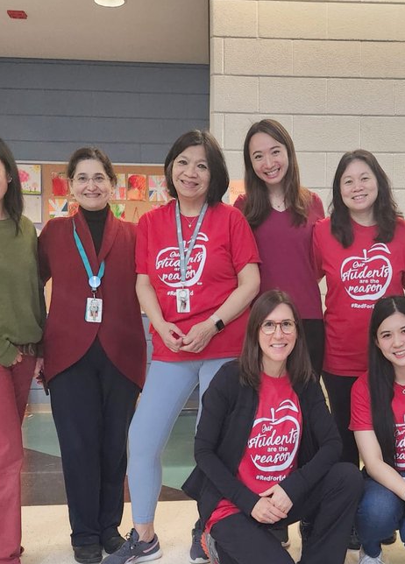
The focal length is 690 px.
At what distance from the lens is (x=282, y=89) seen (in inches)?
155

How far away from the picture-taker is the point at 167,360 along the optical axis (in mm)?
2441

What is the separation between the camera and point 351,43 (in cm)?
395

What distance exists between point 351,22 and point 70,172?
217 cm

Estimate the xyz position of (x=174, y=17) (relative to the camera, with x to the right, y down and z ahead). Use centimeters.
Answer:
(-18, -182, 508)

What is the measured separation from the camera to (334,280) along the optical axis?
2.43 m

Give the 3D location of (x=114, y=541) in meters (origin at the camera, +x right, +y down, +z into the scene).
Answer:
(-0.34, 0.99, 2.56)

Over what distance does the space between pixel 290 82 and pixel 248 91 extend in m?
0.24

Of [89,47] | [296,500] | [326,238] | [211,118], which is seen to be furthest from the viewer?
[89,47]

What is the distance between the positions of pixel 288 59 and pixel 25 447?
116 inches

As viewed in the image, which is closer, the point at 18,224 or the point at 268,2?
the point at 18,224

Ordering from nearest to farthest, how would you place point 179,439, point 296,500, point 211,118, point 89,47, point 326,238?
point 296,500 < point 326,238 < point 211,118 < point 179,439 < point 89,47

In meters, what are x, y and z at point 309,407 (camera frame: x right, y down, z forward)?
(0.36, 0.42, 2.23)

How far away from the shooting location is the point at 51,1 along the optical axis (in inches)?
191

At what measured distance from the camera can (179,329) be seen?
242 centimetres

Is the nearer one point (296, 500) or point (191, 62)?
point (296, 500)

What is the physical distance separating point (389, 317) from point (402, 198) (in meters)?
2.01

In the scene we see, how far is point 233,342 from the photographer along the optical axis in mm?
2428

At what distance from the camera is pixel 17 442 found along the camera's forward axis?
95.0 inches

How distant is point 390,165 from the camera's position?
13.0 feet

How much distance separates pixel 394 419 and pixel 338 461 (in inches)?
9.4

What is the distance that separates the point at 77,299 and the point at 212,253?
506 millimetres

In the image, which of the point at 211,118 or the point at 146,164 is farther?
the point at 146,164
